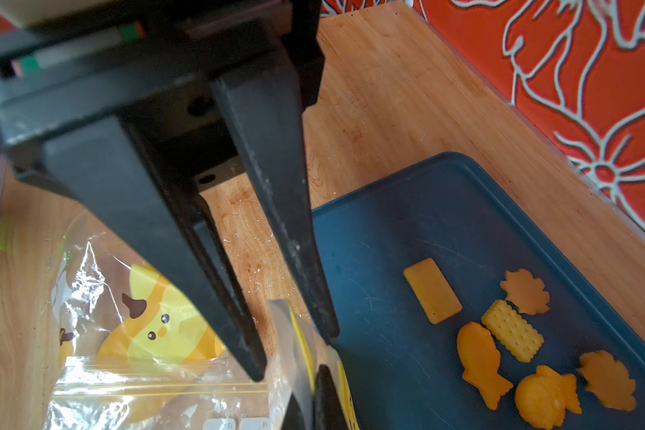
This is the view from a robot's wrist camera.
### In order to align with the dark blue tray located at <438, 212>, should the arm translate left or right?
Right.

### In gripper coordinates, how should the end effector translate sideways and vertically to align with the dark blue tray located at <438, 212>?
Right 14.8 cm and down 3.6 cm.

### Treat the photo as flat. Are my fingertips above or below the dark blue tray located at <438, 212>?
Below.

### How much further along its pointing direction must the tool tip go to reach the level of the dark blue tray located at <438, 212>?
23.4 cm.

